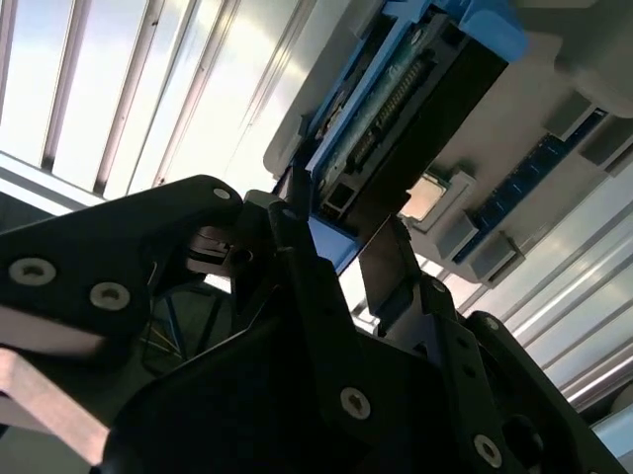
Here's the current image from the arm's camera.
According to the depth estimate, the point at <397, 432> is 7 cm from the camera.
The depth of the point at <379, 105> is 12 cm.
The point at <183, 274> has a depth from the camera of 10 cm.
